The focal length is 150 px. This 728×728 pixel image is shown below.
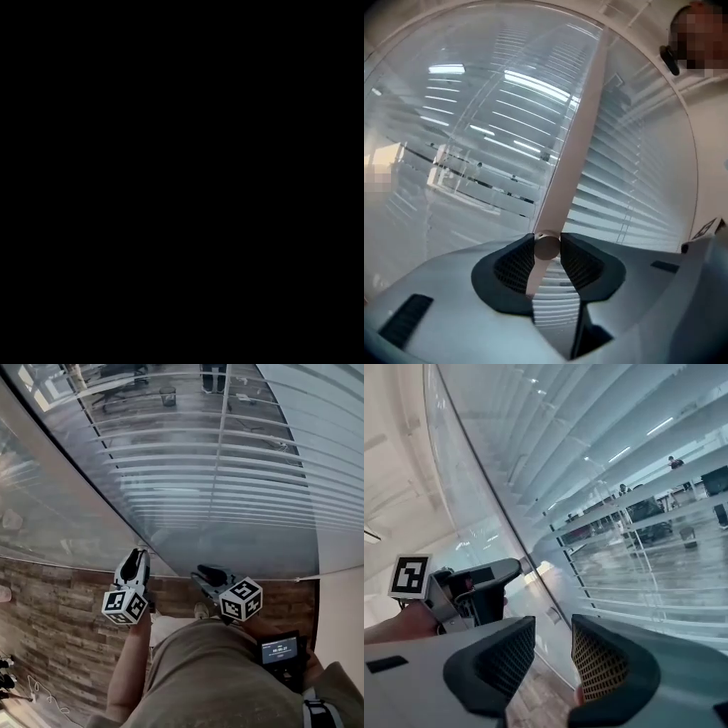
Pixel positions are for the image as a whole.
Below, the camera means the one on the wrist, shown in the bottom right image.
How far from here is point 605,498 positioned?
122mm

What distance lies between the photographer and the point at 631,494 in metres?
0.10

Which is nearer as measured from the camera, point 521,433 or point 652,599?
point 652,599

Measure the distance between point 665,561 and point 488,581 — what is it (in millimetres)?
213

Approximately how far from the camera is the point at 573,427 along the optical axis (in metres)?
0.11

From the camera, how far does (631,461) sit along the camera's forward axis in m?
0.09

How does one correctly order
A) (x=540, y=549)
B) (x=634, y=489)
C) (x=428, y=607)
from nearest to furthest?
1. (x=634, y=489)
2. (x=428, y=607)
3. (x=540, y=549)

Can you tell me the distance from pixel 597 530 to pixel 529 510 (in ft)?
0.39

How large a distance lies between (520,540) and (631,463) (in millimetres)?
205

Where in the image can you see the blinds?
[684, 440]

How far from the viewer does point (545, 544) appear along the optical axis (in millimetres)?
234

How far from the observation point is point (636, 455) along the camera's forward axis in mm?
84

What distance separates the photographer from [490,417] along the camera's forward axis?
0.617 ft

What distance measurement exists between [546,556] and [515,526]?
75mm

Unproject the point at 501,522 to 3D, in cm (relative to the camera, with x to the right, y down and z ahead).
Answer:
(-8.1, -4.3, 26.5)

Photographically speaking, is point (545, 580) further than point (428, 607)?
Yes

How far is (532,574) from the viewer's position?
0.864 feet

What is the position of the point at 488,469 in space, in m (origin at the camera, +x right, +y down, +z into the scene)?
(-0.105, -0.137, 0.245)
